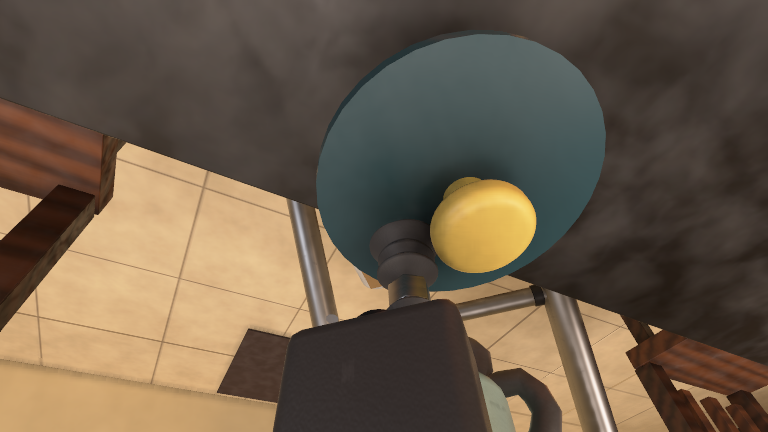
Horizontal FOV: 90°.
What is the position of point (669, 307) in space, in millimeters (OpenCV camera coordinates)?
(240, 77, 323)

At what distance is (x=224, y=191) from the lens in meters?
1.149

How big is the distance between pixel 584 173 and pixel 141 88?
0.198 m

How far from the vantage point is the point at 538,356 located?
1.864 metres

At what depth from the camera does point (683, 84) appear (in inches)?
7.71

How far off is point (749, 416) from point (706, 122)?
137.3 centimetres

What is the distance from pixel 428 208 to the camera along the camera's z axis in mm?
126

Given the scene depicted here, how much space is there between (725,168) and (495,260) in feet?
0.705

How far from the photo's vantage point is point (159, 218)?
1.204 meters

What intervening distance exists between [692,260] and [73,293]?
179.4cm

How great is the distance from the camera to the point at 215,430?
6.067 ft

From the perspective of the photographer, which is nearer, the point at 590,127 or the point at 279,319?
the point at 590,127

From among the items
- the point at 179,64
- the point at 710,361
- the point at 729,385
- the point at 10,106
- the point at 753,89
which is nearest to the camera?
the point at 179,64

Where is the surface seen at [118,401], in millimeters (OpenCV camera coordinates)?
(-1212, 847, 1752)

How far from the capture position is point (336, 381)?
60mm

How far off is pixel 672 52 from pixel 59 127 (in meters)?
0.672

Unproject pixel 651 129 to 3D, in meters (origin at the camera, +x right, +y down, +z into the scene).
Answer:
(0.148, -0.048, 0.212)

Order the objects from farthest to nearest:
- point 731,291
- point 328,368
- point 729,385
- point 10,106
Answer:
point 729,385
point 10,106
point 731,291
point 328,368

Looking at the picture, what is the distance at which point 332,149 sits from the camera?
0.113m

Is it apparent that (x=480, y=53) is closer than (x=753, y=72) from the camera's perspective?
Yes

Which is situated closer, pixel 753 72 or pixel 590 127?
pixel 590 127

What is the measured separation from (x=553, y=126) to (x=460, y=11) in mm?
85

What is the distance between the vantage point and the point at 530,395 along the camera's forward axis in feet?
0.280
